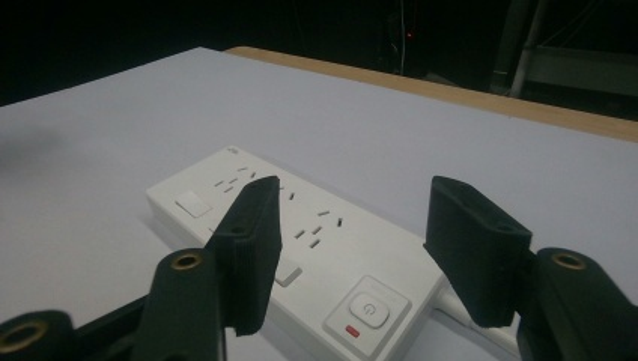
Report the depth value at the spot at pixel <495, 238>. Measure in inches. Maybe 2.8in.
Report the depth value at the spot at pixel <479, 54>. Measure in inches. Maybe 67.1in.
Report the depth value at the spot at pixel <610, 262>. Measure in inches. Maybe 8.2in.
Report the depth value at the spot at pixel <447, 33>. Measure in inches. Maybe 71.2in.
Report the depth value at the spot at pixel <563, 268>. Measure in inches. Maybe 2.5in.
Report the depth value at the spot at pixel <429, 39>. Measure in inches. Maybe 75.1in.
